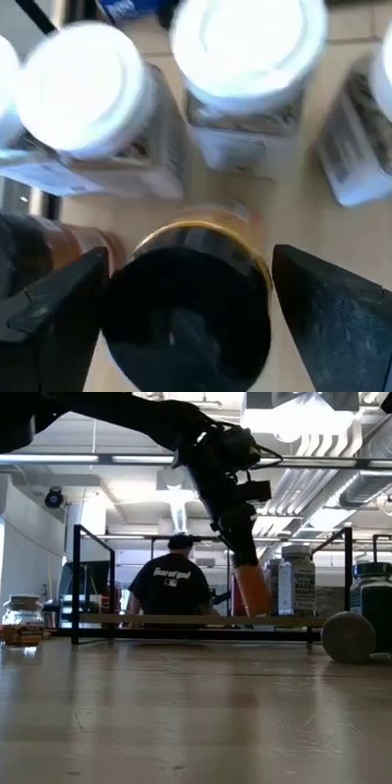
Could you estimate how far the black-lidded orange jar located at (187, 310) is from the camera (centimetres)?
Around 7.7 centimetres.
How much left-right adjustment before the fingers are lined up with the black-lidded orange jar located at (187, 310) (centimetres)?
0.4 centimetres to the left.
